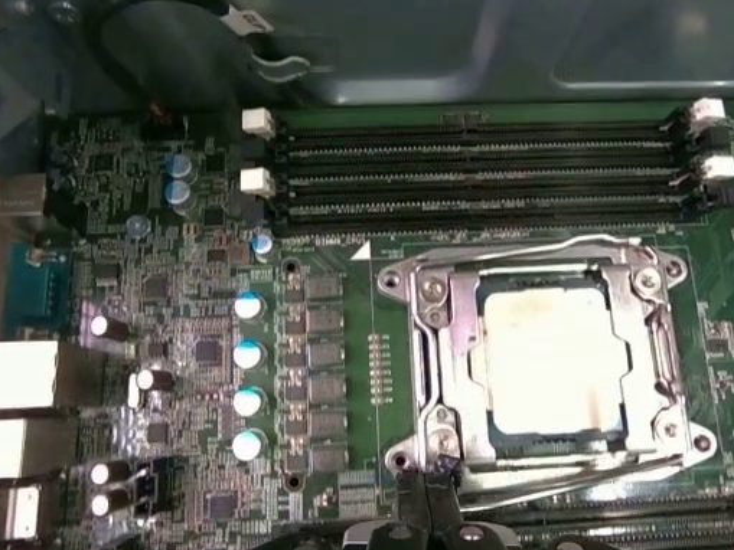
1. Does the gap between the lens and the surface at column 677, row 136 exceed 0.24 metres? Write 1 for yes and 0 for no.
0
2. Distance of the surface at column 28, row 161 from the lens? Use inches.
Close to 7.3 inches.
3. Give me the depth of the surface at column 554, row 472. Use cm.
Depth: 17.1 centimetres.
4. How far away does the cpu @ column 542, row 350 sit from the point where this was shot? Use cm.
It's roughly 17.4 centimetres from the lens.
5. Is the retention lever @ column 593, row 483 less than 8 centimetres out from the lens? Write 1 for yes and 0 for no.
0
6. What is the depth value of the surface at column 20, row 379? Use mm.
Around 150 millimetres.
